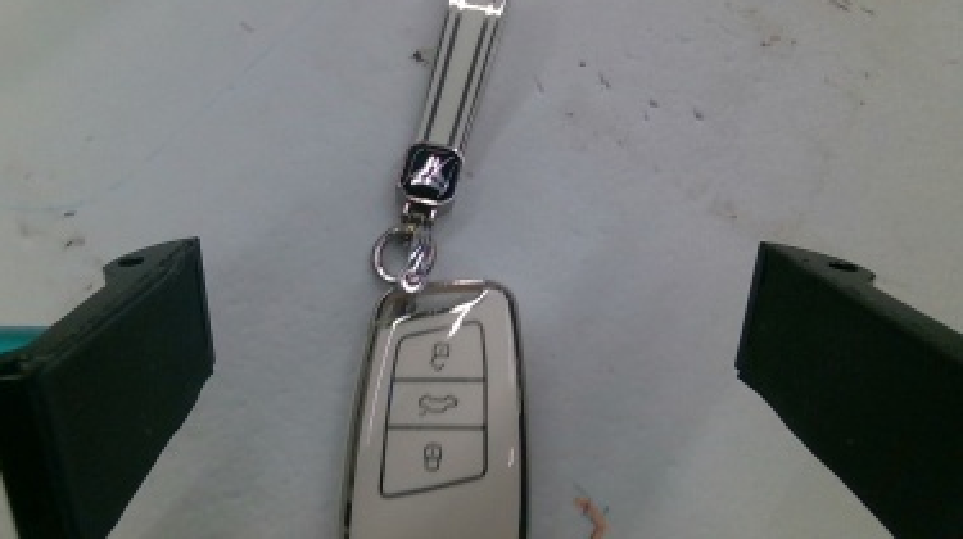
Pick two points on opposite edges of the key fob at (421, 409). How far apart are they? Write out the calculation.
True size ≈ 3.7 cm
Edges: (355, 409), (522, 409)
Size in pixels = 522 - 355 = 167 px
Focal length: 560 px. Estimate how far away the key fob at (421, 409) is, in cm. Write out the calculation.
Depth = focal length · true size / size in pixels = 560 · 3.7 / 167 = 12.4 cm
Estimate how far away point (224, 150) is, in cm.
16.4
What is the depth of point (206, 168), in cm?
16.2
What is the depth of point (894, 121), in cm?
17.2
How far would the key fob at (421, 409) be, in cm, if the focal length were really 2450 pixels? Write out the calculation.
Depth = focal length · true size / size in pixels = 2450 · 3.7 / 167 = 54.3 cm
